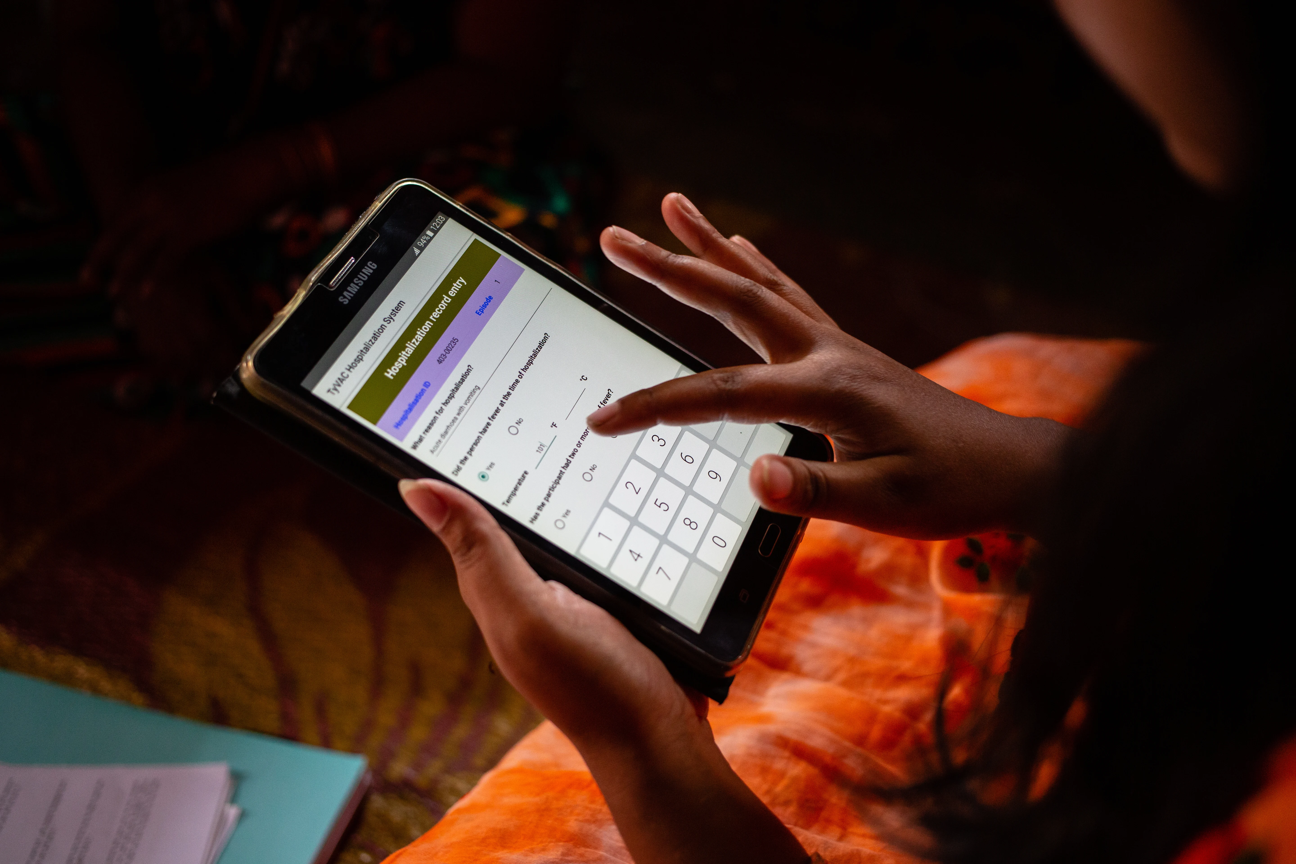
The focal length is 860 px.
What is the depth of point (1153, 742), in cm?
21.8
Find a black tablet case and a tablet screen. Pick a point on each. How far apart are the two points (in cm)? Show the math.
Black tablet case: at (383, 489), depth ≈ 26.8 cm
Tablet screen: at (532, 408), depth ≈ 28.9 cm
Offset across the image ≈ 5.1 cm
Depth offset = 28.9 − 26.8 = 2.1 cm
Distance = √(offset across the image² + depth offset²) = √(5.1² + 2.1²) = 5.5 cm
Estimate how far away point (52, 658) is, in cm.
39.2
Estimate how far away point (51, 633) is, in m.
0.401
